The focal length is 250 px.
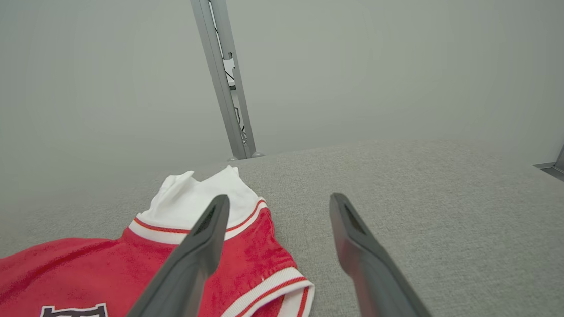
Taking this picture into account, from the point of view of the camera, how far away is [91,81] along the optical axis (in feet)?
1.98

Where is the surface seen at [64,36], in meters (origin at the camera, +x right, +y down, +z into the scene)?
(-0.492, -0.278, 0.557)

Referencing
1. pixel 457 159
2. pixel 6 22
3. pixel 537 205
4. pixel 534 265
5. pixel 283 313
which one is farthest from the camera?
pixel 6 22

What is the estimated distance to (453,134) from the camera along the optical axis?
0.71 meters

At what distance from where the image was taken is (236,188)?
0.823 ft

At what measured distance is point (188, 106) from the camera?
0.65 m

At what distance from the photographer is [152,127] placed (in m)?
0.66

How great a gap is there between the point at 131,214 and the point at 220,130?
418 mm

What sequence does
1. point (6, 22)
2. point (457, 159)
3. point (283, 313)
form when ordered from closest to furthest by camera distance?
1. point (283, 313)
2. point (457, 159)
3. point (6, 22)

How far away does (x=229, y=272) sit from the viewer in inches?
7.39

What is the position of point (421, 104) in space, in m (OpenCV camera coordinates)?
(0.368, -0.142, 0.677)

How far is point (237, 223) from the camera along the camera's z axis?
233mm

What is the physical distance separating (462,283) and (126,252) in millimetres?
275

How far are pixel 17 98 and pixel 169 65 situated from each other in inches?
16.10

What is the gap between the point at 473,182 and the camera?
0.28 metres

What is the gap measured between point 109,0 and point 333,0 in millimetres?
482

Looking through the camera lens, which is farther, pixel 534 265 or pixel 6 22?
pixel 6 22

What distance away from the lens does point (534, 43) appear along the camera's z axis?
61.2 cm

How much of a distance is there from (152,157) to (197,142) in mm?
139

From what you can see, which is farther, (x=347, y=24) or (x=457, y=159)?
(x=347, y=24)

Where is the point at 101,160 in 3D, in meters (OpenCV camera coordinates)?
(-0.517, 0.005, 0.693)

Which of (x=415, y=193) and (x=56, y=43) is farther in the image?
(x=56, y=43)

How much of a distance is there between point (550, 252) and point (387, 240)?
12.3cm
